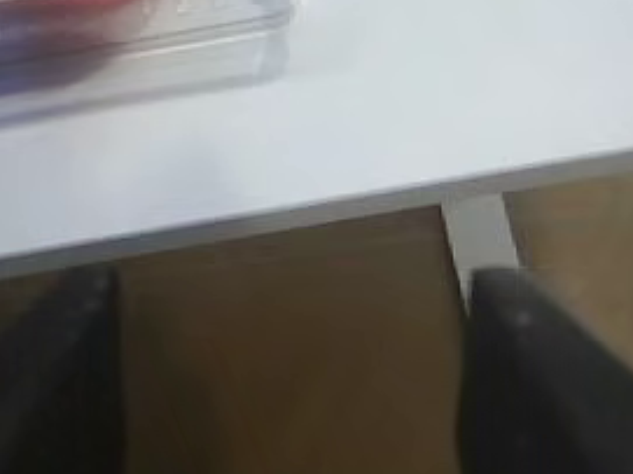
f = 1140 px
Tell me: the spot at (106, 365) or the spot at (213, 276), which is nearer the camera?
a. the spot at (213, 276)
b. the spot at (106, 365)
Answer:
b
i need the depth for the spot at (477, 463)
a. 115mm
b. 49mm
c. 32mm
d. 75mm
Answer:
a
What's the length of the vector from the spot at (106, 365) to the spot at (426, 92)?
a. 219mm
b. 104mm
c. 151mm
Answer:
a
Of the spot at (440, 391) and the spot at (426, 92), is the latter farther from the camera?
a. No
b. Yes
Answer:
a
